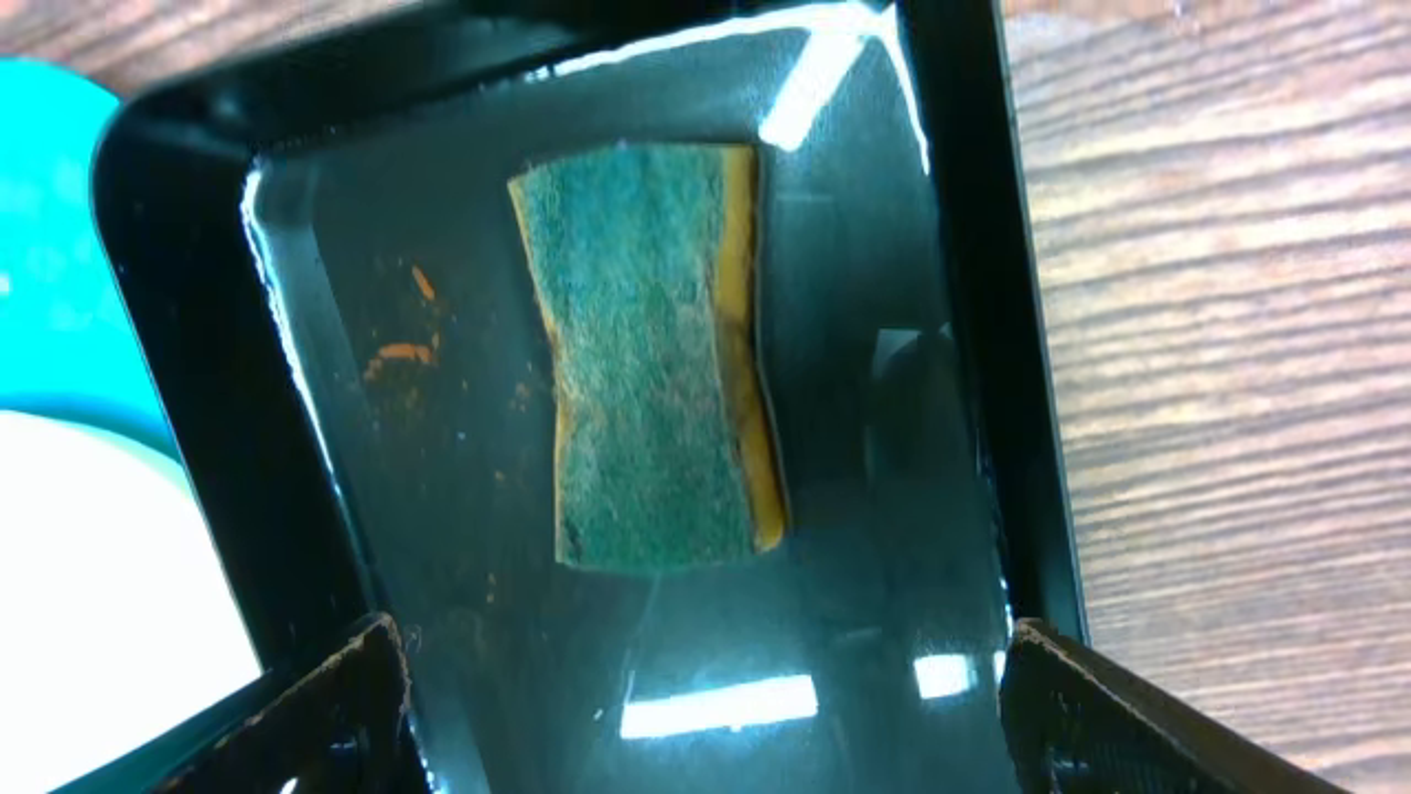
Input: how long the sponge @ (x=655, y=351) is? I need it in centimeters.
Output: 9.4
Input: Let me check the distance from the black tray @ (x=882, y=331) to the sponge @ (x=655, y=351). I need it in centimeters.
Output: 5.9
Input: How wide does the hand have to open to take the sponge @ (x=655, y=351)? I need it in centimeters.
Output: 4.7
